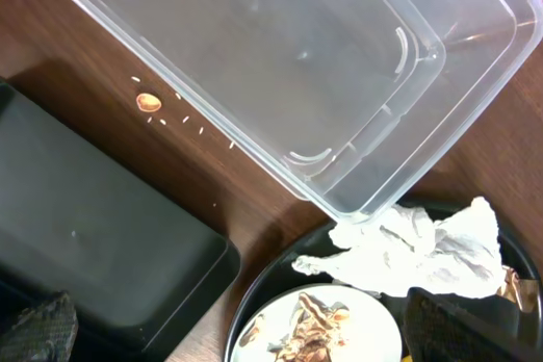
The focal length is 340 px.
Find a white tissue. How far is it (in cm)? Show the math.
Pixel: (411, 251)
Edges: (292, 264), (498, 245)
Apparent span = √((498 − 292)² + (264 − 245)²) = 207 px
Physical span ≈ 21.1 cm
Depth = focal length × physical span / apparent span = 340 × 21.1 / 207 = 34.7 cm
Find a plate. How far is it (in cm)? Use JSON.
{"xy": [373, 355], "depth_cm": 36.8}
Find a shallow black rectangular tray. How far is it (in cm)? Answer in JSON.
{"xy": [39, 222], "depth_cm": 31.2}
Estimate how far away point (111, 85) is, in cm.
29.1
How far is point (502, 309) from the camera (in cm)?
38.5
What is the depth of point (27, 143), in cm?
29.4
